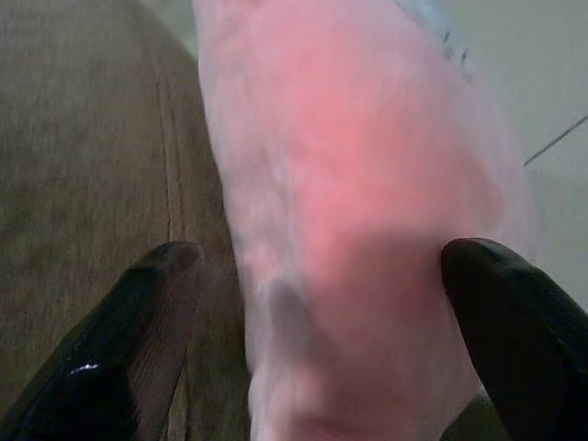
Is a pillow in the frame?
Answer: Yes
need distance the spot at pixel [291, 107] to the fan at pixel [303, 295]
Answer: I can't find the fan in this picture.
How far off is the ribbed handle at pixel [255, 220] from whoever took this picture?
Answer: I can't find the ribbed handle in this picture.
